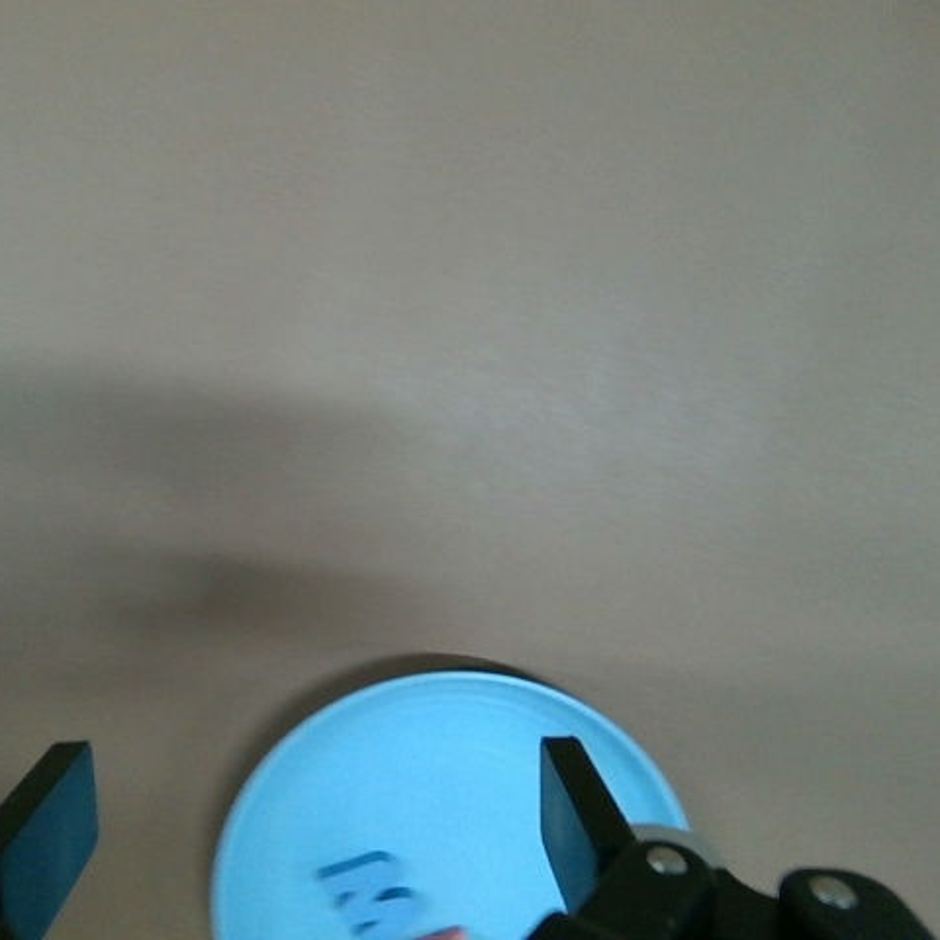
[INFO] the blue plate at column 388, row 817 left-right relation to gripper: right
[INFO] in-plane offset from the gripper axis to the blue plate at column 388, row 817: 0.021 m right / 0.106 m down
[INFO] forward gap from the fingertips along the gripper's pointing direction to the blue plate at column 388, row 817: 0.148 m
